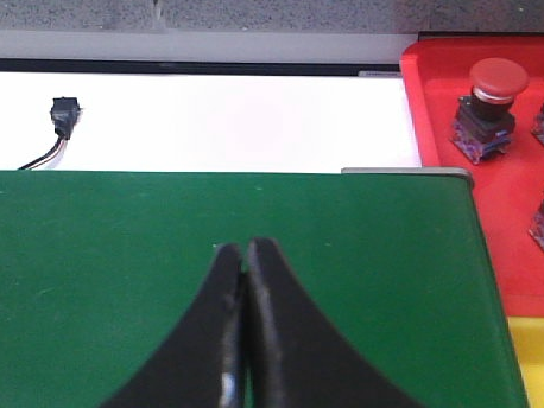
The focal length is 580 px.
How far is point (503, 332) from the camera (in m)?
0.289
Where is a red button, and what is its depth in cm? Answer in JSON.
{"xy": [499, 77], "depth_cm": 40.2}
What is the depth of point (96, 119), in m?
0.504
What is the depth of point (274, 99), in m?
0.513
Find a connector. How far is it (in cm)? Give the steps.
Position in the image: (67, 112)
Endpoints: (65, 97), (65, 139)
Apparent size = 139 − 97 = 42 px
Real size ≈ 3.7 cm
Depth = focal length × real size / apparent size = 580 × 3.7 / 42 = 51.1 cm
